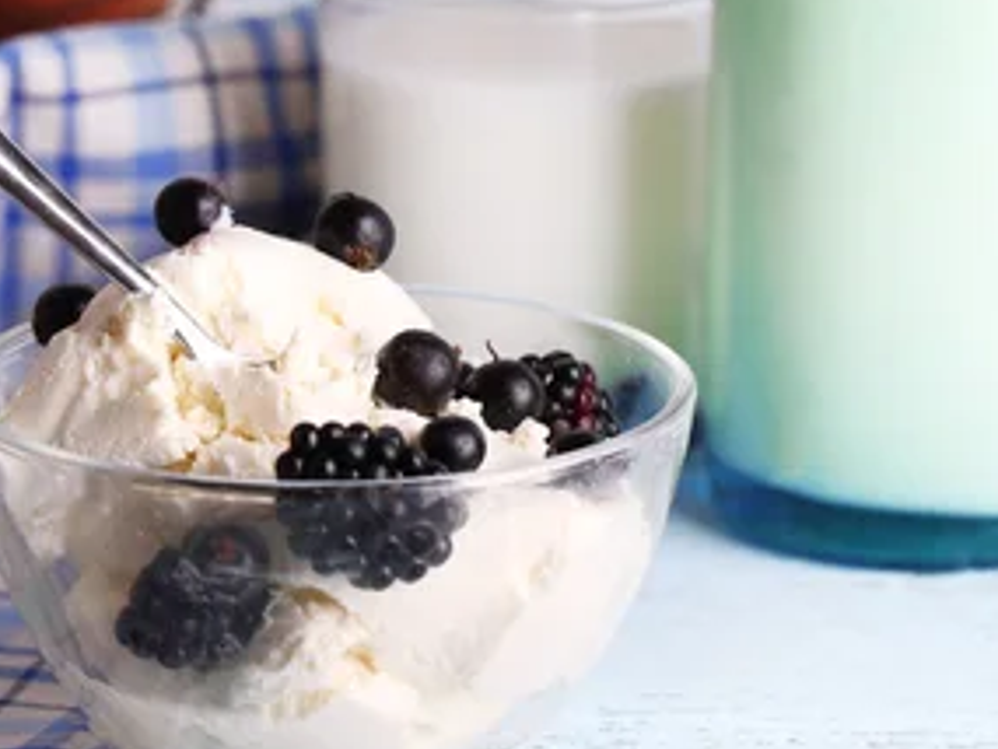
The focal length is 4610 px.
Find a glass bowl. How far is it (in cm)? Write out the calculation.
Pixel: (320, 628)
Edges: (33, 628), (649, 551)
Apparent size = √((649 − 33)² + (628 − 551)²) = 621 px
Physical size ≈ 9.0 cm
Distance = focal length × physical size ÷ apparent size = 4610 × 9.0 ÷ 621 = 66.8 cm
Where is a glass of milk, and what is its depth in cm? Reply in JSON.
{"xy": [527, 106], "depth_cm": 83.1}
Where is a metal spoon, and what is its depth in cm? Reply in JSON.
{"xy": [8, 166], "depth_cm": 71.3}
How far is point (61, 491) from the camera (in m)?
0.671
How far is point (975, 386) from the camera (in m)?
0.780
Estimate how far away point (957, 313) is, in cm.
78.0
